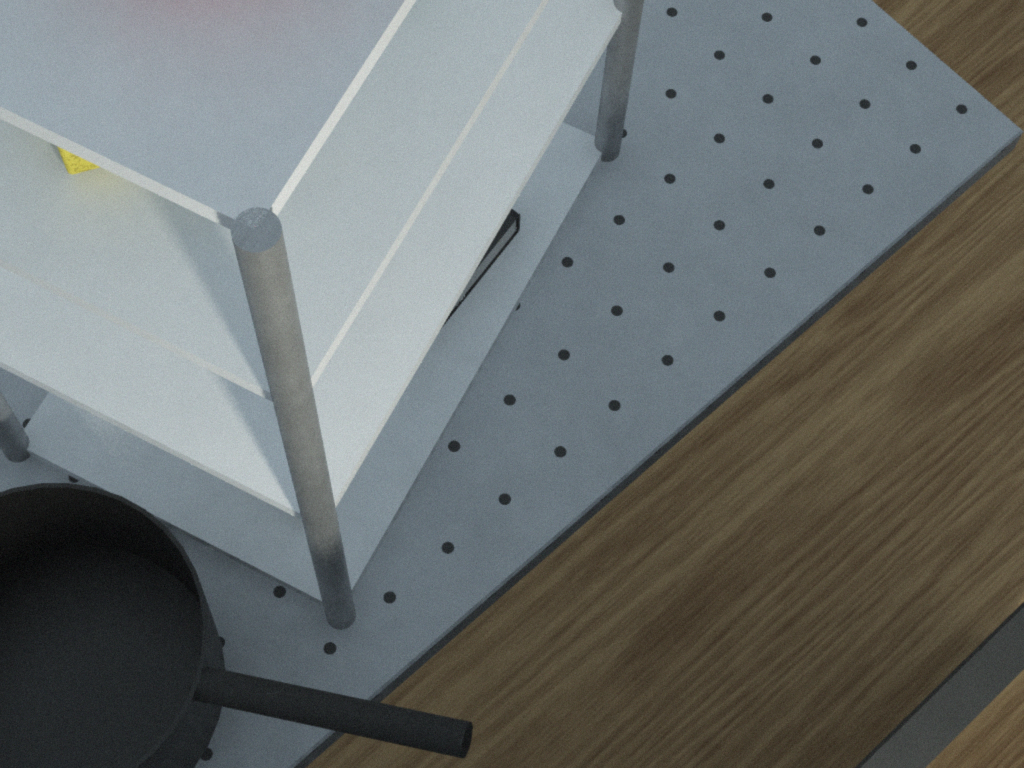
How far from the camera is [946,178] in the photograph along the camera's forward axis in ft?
4.473

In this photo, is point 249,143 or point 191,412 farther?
point 191,412

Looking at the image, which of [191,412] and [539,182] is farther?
[539,182]

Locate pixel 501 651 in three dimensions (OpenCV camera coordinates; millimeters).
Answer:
(-12, 303, 2048)

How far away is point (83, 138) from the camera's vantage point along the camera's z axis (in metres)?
0.723

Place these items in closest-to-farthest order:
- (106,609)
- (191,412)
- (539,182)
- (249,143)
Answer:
1. (249,143)
2. (191,412)
3. (106,609)
4. (539,182)

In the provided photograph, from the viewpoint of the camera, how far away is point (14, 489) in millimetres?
1126

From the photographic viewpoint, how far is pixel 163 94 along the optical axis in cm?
73.2

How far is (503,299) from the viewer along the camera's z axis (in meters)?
1.301

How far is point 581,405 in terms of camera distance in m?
1.283

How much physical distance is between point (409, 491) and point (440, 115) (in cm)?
37.4

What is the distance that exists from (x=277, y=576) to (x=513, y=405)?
0.206 meters

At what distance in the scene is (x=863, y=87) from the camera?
4.570ft

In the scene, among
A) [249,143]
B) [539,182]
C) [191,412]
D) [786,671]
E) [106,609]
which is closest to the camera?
[249,143]

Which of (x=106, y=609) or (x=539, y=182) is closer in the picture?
(x=106, y=609)

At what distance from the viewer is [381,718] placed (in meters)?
1.055

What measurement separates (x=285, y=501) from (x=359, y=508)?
19.3cm

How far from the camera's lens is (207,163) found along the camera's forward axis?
28.34 inches

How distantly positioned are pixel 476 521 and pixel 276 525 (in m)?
0.137

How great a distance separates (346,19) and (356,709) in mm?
463

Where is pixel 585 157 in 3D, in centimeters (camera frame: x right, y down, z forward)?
(5.5, -16.9, 134.9)

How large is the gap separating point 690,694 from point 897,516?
13.01 inches

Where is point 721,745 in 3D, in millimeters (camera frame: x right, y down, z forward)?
(233, 403, 2012)
